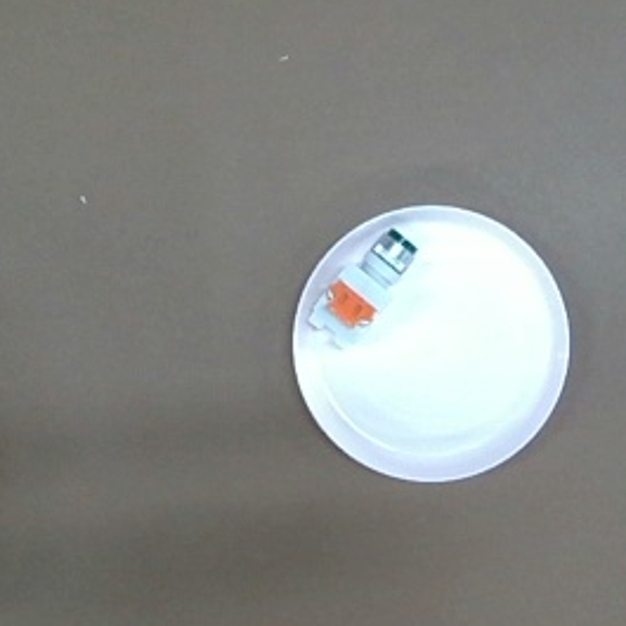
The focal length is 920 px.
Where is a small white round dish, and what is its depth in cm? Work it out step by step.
Location: (464, 388)
Edges: (334, 246), (531, 443)
Size in pixels = √((531 − 334)² + (443 − 246)²) = 279 px
Physical size ≈ 18.7 cm
Depth = focal length × physical size ÷ size in pixels = 920 × 18.7 ÷ 279 = 61.7 cm
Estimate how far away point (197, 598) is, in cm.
64.5
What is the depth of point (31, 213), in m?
0.63
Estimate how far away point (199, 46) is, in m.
0.62
